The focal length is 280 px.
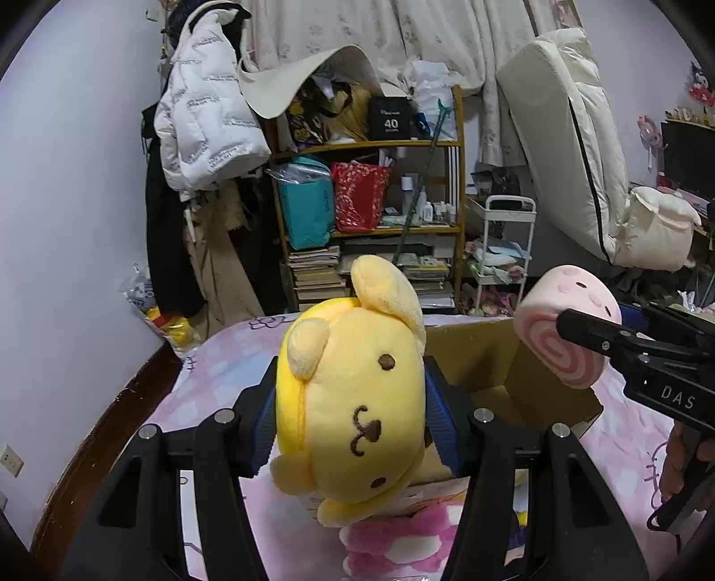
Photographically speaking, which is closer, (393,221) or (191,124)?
(191,124)

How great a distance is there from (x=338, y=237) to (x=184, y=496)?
97.3 centimetres

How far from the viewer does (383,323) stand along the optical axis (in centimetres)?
10.4

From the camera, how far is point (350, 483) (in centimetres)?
8.2

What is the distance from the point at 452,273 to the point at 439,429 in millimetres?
1100

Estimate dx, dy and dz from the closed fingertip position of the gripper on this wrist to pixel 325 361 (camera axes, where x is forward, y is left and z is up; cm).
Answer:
(-3.7, 1.0, 1.0)

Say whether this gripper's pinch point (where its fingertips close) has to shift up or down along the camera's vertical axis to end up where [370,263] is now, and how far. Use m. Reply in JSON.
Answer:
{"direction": "up", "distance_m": 0.046}

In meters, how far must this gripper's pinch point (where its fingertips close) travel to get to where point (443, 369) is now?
0.185

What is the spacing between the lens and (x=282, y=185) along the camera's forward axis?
879 millimetres

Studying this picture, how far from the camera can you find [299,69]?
657 mm

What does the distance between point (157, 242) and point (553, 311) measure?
1.046m

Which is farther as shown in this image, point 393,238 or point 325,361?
point 393,238

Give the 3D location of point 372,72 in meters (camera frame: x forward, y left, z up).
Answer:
(0.750, -0.068, 0.776)

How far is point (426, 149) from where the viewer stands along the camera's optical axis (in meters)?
1.069

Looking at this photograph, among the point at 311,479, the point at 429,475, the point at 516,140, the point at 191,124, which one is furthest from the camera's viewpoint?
the point at 516,140

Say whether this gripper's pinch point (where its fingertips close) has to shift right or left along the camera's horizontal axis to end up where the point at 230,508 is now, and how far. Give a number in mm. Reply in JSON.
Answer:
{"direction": "left", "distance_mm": 26}

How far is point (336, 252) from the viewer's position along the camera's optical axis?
40.98 inches

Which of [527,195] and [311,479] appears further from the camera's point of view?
[527,195]

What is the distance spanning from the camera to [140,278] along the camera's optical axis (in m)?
0.829

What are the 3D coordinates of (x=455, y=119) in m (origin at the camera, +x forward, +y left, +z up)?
(0.797, -0.363, 0.611)

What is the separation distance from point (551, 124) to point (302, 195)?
872 mm

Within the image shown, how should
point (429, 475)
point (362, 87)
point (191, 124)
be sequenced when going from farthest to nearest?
point (362, 87)
point (191, 124)
point (429, 475)

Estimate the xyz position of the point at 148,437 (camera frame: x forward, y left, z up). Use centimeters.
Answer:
(5.5, 6.0, -4.3)

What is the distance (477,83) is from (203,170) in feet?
3.537

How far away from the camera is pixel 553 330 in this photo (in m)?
0.139

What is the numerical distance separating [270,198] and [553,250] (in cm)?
145.3

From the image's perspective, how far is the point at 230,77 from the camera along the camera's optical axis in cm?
60.5
